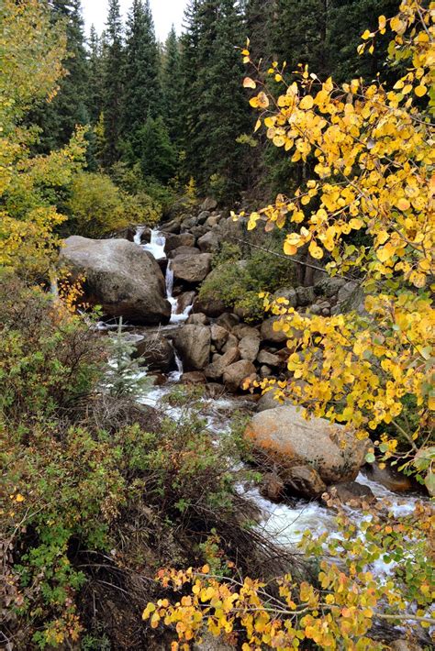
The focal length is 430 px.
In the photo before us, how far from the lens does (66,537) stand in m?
3.04

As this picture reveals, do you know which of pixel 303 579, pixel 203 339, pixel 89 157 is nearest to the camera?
pixel 303 579

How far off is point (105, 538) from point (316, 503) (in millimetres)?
3912

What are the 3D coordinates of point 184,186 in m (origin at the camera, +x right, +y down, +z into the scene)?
(-2.31, -9.87, 30.36)

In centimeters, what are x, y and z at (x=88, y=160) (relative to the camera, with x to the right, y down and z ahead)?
(-796, -1017, 2641)

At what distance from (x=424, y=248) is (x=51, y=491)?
2.87m

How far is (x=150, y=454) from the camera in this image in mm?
3904

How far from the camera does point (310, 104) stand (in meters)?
1.79

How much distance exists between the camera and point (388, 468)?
25.0ft

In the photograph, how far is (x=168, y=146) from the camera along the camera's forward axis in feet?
103

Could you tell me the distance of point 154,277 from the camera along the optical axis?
1534 centimetres

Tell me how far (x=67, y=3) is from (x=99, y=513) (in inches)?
1358

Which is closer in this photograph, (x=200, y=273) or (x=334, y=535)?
(x=334, y=535)

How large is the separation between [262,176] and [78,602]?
20752mm

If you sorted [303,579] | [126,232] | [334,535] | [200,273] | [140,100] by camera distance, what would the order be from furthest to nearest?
1. [140,100]
2. [126,232]
3. [200,273]
4. [334,535]
5. [303,579]

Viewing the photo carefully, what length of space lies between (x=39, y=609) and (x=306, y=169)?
1342 cm

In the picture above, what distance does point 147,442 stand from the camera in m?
4.20

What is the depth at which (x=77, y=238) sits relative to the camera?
15.5 metres

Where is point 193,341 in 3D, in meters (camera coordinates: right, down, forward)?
(-0.69, 0.46, 12.13)

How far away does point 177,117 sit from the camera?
33.5m

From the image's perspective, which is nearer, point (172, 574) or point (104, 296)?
point (172, 574)

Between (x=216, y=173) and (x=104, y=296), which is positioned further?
(x=216, y=173)

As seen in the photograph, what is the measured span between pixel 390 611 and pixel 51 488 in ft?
7.56
